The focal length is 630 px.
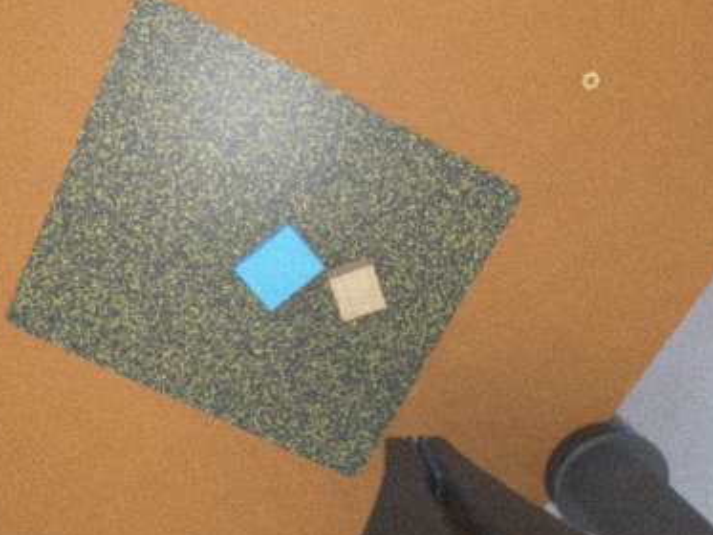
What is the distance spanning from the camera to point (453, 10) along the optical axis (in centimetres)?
43.3

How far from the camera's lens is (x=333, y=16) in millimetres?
424

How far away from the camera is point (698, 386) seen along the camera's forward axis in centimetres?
76.1

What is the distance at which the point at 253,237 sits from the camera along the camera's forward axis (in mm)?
446

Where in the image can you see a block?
(280, 266)

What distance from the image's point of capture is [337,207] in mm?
449

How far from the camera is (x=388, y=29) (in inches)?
16.92

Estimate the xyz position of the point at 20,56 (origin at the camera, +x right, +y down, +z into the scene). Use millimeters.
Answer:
(-227, -142, 403)

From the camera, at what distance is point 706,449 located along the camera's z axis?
0.707 metres

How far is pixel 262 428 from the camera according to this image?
1.569 ft
